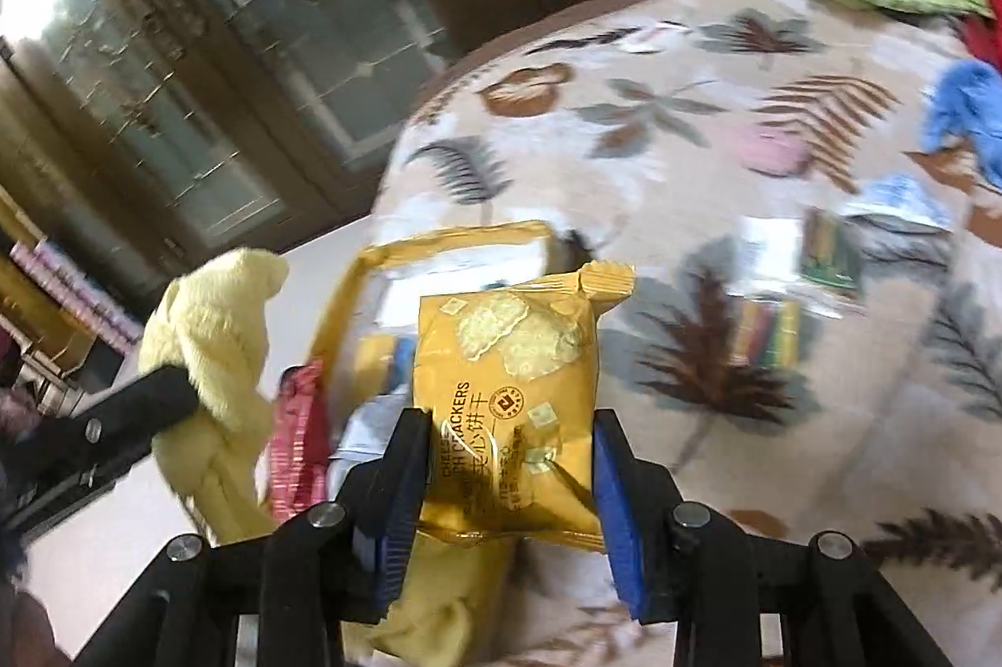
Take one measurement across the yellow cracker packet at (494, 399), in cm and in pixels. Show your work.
Physical span ≈ 4.4 cm
Edge pixels: (413, 390), (594, 410)
Span in the image = sqrt((594 - 413)^2 + (410 - 390)^2) = 182 px
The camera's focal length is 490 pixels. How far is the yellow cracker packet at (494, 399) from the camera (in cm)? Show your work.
Distance from the camera = focal length * physical span / span in the image = 490 * 4.4 / 182 = 11.8 cm
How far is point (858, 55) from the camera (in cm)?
35.7
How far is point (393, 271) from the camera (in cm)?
42.7
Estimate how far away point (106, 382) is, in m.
1.919
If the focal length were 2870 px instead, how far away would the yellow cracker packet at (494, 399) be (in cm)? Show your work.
Distance from the camera = focal length * physical span / span in the image = 2870 * 4.4 / 182 = 69.4 cm
